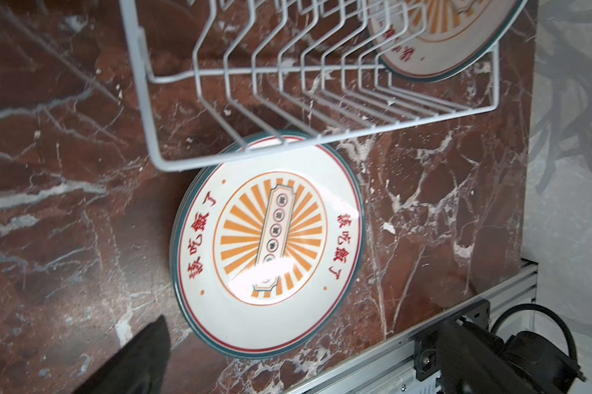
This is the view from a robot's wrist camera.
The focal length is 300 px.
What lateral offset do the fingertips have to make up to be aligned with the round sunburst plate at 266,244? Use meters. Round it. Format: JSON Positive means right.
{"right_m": -0.03}
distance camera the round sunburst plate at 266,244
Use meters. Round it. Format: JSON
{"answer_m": 0.30}
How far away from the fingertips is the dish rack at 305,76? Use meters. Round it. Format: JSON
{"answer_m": 0.27}
